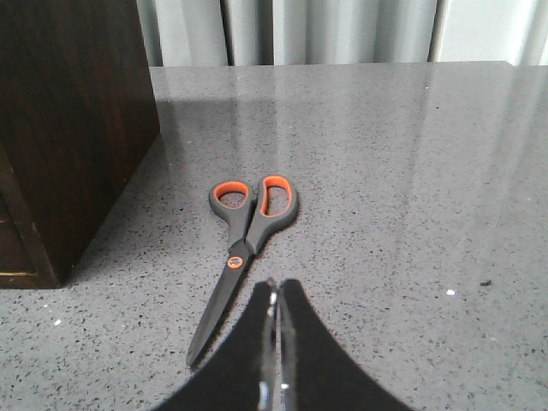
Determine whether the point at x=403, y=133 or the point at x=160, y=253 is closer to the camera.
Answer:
the point at x=160, y=253
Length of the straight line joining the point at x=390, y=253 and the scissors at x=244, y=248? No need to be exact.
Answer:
11 cm
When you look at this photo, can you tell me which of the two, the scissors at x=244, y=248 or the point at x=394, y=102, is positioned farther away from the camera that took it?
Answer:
the point at x=394, y=102
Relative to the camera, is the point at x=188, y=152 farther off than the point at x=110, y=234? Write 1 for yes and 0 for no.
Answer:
1
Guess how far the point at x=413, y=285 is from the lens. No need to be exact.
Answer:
29 cm
